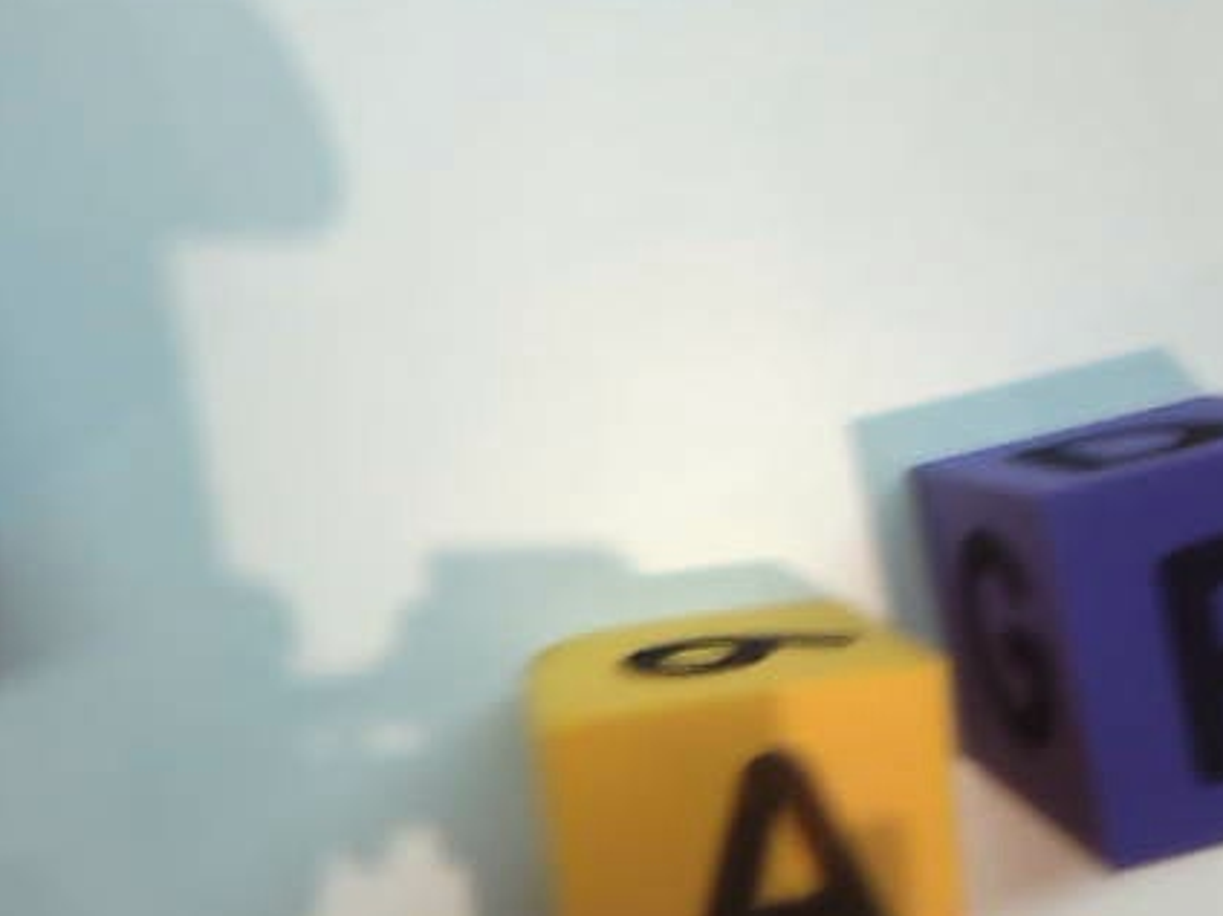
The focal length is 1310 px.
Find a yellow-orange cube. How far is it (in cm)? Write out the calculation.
Position in the image: (738, 764)
Edges: (554, 869), (952, 813)
Size in the image = sqrt((952 - 554)^2 + (869 - 813)^2) = 402 px
True size: about 4.8 cm
Depth = focal length * true size / size in the image = 1310 * 4.8 / 402 = 15.6 cm
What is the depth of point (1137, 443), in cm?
17.2
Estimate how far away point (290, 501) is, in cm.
18.6
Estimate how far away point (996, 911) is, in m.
0.218
